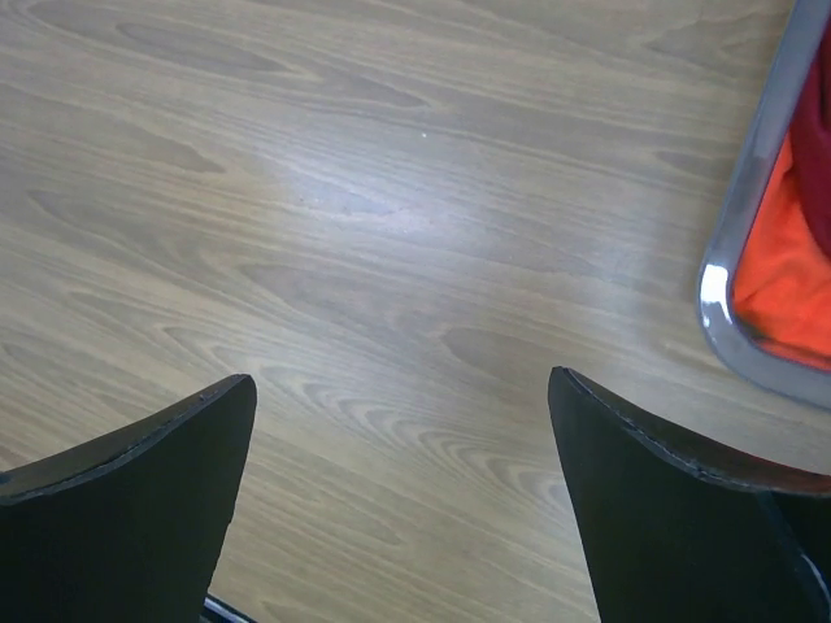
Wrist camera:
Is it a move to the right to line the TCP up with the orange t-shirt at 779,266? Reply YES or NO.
YES.
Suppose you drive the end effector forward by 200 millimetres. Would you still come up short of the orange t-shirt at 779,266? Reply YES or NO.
NO.
